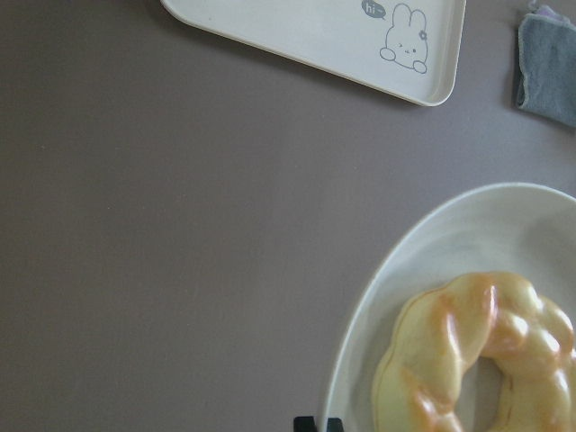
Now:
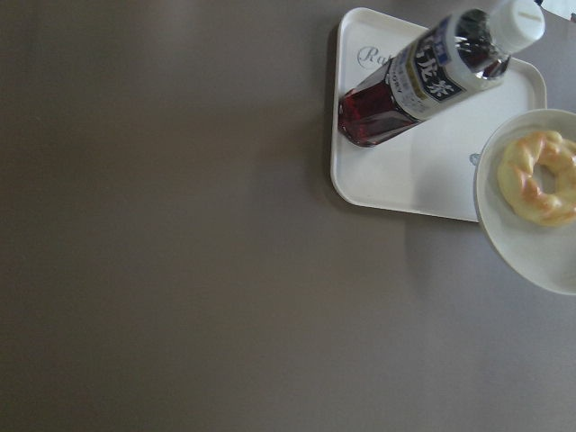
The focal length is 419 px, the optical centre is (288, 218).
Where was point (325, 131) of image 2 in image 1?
out of view
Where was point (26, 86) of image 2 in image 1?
out of view
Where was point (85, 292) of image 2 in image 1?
out of view
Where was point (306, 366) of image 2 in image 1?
out of view
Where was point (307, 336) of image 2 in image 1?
out of view
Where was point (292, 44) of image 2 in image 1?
out of view
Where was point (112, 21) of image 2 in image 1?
out of view
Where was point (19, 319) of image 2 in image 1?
out of view
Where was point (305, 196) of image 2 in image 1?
out of view
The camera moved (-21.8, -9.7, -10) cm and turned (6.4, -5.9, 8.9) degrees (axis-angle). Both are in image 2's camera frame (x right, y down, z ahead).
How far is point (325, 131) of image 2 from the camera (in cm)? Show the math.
In image 1: out of view, so can't triangulate
Estimated depth ≈ 43.9 cm
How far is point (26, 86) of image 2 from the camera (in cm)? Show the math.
In image 1: out of view, so can't triangulate
Estimated depth ≈ 36.0 cm
